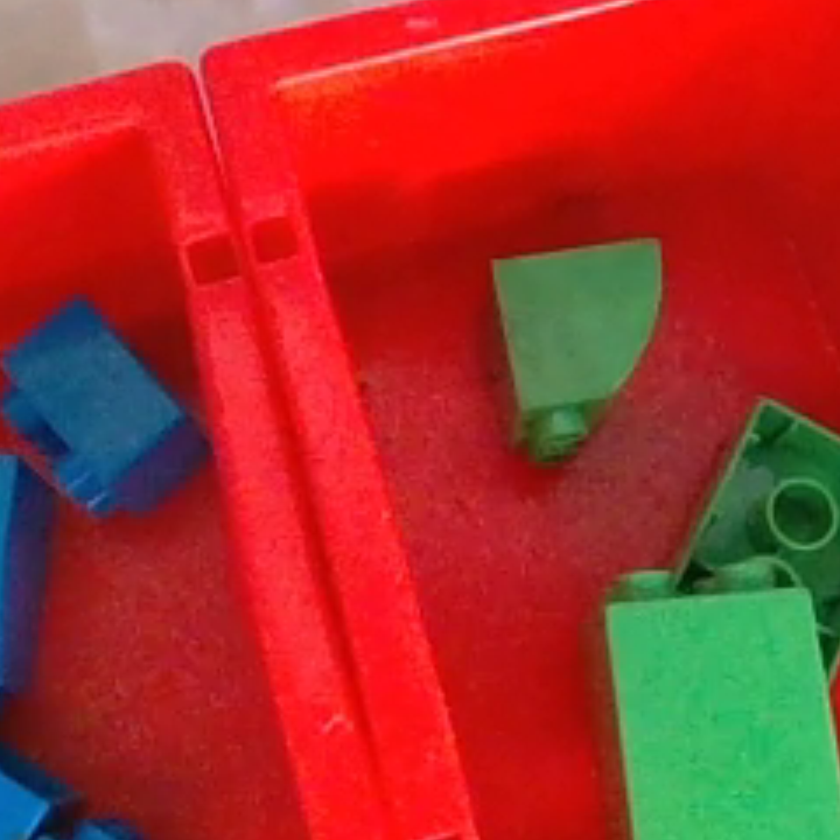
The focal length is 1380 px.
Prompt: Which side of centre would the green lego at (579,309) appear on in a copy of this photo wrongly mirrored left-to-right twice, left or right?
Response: Right

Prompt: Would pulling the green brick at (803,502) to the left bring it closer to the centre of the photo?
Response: Yes

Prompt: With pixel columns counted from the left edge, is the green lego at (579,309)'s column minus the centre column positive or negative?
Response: Positive

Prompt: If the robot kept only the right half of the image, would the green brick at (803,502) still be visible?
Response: Yes

